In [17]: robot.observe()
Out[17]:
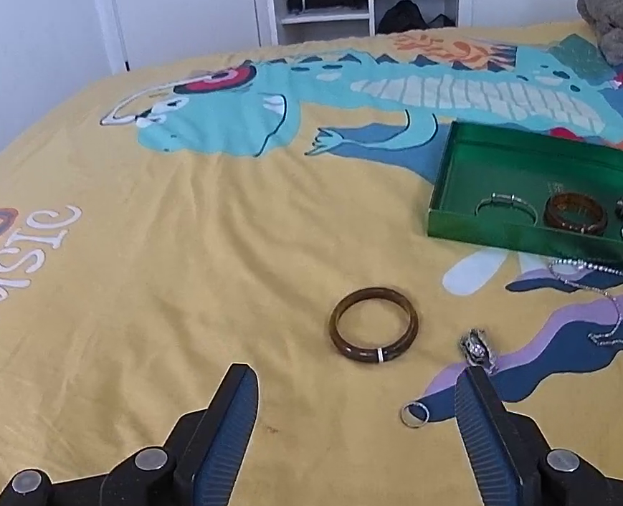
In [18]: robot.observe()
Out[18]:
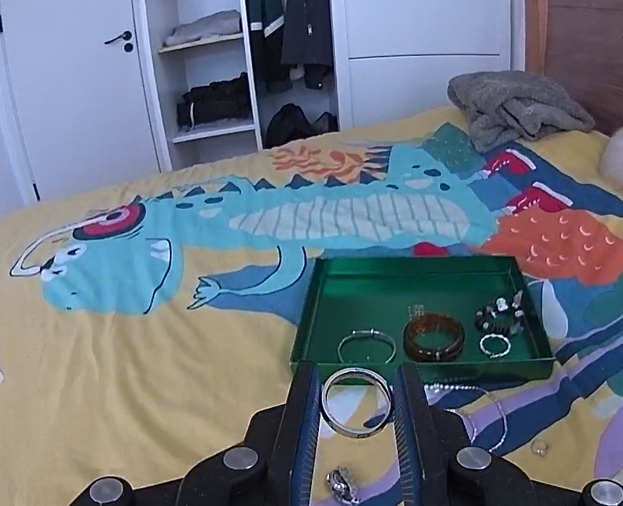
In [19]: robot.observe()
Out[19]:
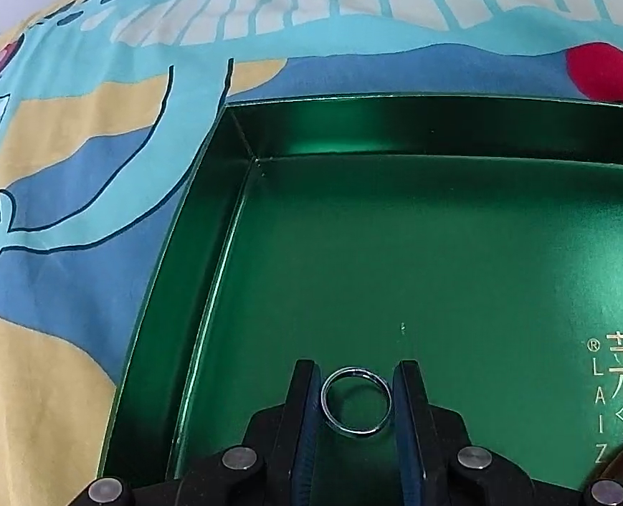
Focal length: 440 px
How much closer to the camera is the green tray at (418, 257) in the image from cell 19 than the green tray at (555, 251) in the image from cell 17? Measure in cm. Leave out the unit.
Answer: 24.5
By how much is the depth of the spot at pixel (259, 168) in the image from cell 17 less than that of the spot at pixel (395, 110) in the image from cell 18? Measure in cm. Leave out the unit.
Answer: 109.9
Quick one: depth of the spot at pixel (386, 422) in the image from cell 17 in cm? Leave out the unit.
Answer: 30.0
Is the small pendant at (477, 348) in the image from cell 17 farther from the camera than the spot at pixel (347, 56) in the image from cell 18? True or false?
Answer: False.
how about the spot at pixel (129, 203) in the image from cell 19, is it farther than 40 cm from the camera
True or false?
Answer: False.
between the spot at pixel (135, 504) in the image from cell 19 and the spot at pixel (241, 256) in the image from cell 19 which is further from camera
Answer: spot at pixel (241, 256) in the image from cell 19
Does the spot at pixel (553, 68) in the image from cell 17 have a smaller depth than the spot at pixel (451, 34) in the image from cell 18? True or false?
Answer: True.
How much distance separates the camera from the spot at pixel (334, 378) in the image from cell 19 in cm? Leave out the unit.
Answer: 13.3
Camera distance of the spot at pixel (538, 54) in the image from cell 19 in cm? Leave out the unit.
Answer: 18.1
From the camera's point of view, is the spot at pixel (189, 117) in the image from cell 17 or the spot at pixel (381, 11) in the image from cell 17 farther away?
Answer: spot at pixel (381, 11) in the image from cell 17
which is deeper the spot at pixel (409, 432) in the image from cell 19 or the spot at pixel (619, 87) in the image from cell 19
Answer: spot at pixel (619, 87) in the image from cell 19
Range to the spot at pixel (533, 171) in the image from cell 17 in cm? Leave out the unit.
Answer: 51.6
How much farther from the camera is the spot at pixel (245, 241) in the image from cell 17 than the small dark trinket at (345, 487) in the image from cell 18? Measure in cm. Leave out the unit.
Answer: 9.1
